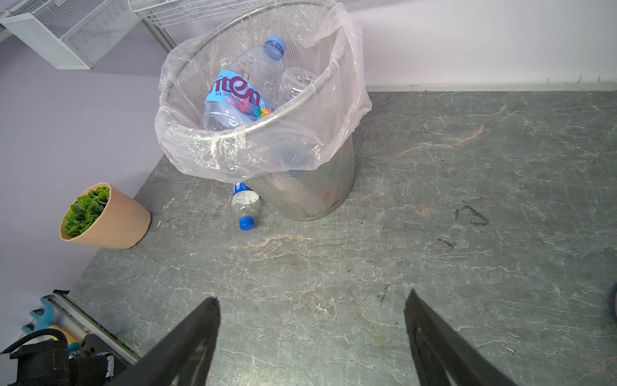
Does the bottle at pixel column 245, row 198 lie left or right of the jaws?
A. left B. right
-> A
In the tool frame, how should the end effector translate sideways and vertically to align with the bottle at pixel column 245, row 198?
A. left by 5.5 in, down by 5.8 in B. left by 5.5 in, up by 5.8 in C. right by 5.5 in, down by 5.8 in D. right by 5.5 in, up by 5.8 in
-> A
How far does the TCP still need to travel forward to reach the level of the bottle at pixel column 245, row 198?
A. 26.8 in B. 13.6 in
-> B
